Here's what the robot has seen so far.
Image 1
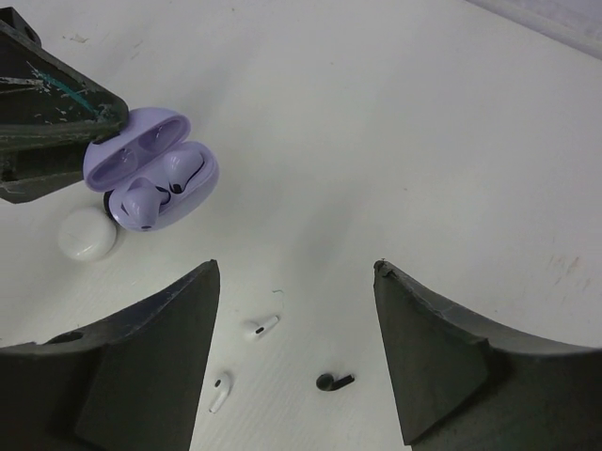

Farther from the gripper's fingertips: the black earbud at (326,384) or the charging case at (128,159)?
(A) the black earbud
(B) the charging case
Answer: (A)
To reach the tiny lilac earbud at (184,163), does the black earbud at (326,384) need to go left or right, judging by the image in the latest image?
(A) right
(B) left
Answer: (B)
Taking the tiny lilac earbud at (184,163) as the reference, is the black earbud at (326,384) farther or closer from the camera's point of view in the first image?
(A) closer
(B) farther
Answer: (B)
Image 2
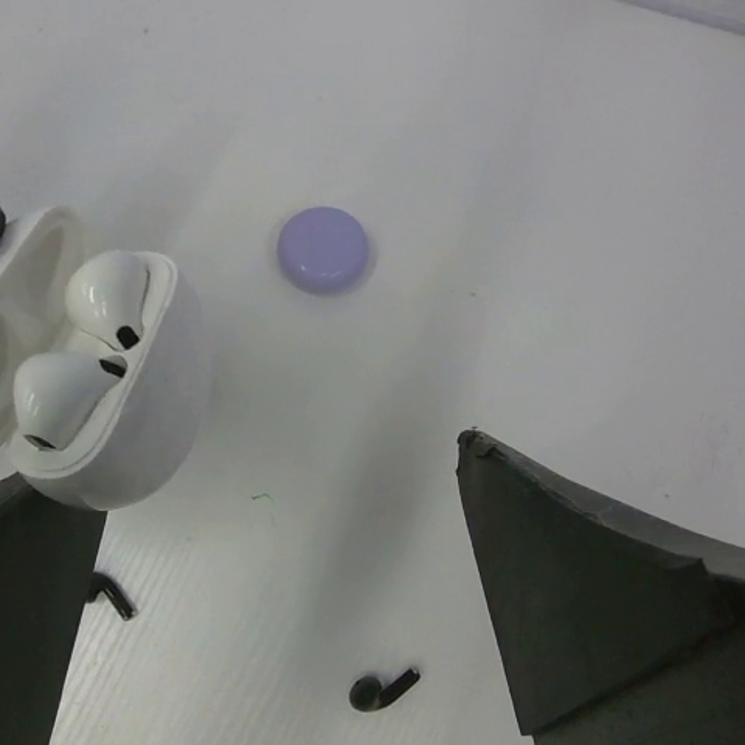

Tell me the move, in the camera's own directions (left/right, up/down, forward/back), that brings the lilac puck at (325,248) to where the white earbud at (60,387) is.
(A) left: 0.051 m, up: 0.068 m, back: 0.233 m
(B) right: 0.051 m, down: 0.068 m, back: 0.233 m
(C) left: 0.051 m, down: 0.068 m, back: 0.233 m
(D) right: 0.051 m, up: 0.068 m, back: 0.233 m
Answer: (C)
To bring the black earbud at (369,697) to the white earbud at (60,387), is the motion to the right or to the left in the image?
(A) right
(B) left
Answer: (B)
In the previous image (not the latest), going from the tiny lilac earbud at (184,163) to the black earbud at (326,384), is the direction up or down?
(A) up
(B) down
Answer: (B)
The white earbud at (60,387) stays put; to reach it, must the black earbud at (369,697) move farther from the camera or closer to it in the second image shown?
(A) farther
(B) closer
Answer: (B)
